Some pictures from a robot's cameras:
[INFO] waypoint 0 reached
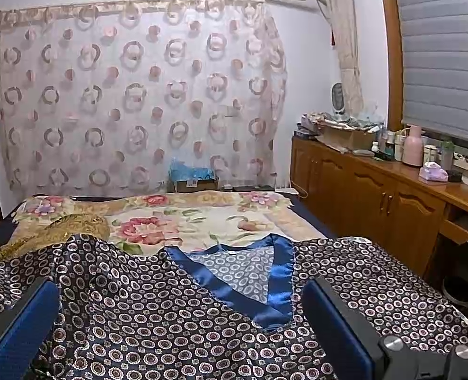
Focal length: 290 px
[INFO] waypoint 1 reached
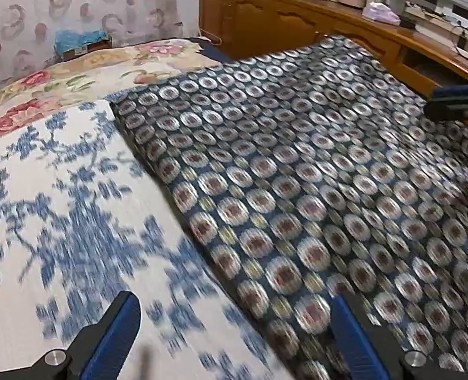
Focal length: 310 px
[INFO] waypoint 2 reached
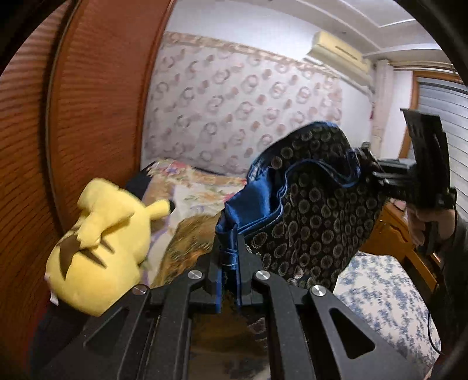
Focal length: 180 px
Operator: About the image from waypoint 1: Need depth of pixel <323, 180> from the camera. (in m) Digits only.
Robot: 0.19
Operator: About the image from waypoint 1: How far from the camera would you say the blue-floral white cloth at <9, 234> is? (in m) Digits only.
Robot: 0.17
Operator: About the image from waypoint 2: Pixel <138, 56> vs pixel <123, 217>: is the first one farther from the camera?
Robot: Yes.
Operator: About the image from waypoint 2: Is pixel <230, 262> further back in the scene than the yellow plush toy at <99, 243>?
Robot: No.
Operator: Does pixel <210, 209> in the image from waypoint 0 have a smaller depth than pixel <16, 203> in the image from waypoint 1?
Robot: No.
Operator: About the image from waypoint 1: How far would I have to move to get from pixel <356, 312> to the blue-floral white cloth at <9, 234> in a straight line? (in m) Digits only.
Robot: 0.21
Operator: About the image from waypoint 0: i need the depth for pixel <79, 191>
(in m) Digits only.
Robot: 2.01
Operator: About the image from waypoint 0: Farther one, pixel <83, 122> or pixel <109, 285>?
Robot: pixel <83, 122>
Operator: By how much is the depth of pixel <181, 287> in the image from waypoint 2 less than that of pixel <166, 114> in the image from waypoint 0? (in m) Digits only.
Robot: 2.02
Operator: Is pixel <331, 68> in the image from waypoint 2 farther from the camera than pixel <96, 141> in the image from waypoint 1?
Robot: Yes.
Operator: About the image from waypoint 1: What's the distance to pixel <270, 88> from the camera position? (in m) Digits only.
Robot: 0.27
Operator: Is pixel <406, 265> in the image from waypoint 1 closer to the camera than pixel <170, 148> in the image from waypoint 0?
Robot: Yes.
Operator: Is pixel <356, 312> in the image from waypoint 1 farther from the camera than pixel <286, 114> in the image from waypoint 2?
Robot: No.
